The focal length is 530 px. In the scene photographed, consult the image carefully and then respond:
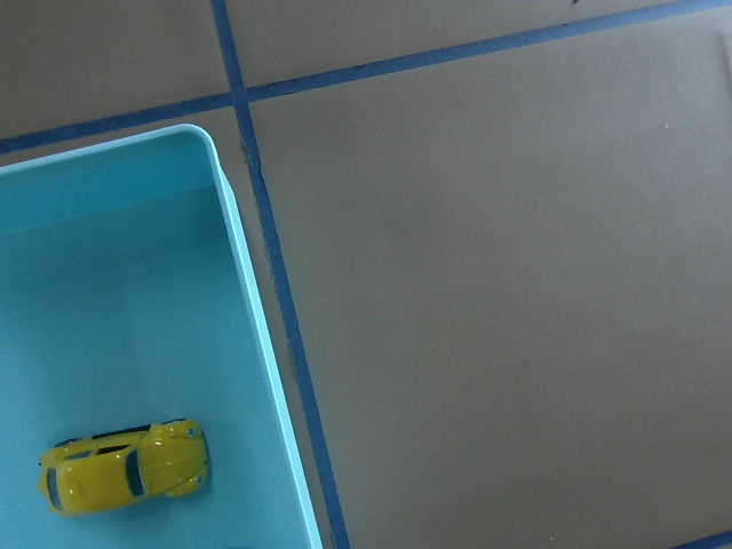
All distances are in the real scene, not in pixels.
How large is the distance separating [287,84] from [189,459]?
26.9 centimetres

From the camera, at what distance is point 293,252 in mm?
382

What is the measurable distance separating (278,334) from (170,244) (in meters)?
0.10

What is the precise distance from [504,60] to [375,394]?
266 millimetres

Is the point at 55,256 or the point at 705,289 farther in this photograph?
the point at 705,289

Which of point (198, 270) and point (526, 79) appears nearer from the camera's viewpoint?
point (198, 270)

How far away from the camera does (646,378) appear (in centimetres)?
39.8

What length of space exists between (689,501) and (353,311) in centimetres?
29.1

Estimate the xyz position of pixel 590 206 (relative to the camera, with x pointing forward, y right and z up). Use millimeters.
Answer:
(399, 168, 50)

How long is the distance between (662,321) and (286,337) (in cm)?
28.3

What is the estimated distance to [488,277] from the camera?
1.286 ft

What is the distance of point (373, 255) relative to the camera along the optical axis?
1.266 feet

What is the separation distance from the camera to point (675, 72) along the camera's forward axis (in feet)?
1.33

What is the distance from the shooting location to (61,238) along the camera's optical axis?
0.37 meters

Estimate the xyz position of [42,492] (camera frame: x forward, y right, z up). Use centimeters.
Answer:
(34.2, -21.1, -14.3)

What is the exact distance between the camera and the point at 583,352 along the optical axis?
0.40 m

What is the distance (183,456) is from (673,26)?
18.77 inches

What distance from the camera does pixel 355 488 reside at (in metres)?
0.38

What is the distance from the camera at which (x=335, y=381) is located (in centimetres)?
38.2

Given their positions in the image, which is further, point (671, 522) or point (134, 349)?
point (671, 522)

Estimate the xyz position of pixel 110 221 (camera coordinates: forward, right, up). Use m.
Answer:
(0.369, -0.179, 0.036)
